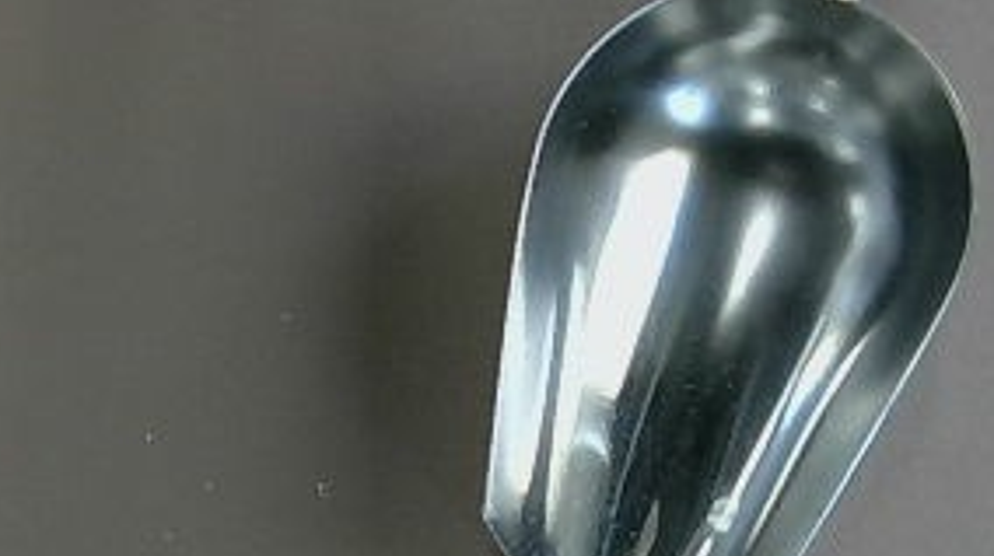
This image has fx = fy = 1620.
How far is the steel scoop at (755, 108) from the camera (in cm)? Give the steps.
Physical size ~ 8.7 cm
Edge pixels: (569, 79), (966, 141)
Size in pixels = sqrt((966 - 569)**2 + (141 - 79)**2) = 402 px
Depth = focal length * physical size / size in pixels = 1620 * 8.7 / 402 = 35.1 cm
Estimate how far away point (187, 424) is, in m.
0.390
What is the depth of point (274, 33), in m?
0.400
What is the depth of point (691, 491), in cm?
37.0
